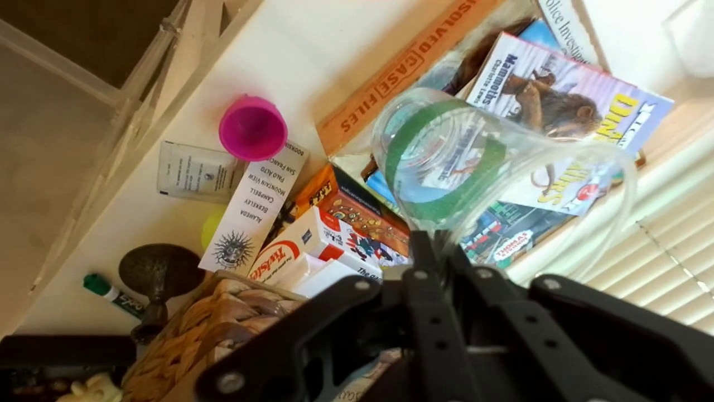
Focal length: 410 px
(1) Give me the depth of the basket at pixel [223, 319].
Solution: approx. 310 mm
(2) distance camera the point at [547, 238]
Solution: approx. 530 mm
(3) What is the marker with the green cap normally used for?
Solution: It is normally used for writing or drawing.
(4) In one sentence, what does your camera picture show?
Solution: It shows a black gripper with a clear plastic container above a white surface crowded with books, boxes and small household items.
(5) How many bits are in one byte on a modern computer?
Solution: Eight bits
(6) The point at [390, 47] or the point at [489, 360]: which one is farther away from the camera?
Solution: the point at [390, 47]
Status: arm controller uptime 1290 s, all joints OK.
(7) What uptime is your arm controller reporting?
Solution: 1290 s
(8) How far is the basket at pixel [223, 319] located from the point at [489, 360]?
Solution: approx. 259 mm
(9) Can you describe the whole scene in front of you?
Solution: My black gripper is holding a clear plastic container with a green band near a cluttered white shelf. On the shelf are books, game boxes, a pink cup, a bookmark, a green-capped marker and a woven basket. Window blinds are visible on the right, and a floor is visible on the left.
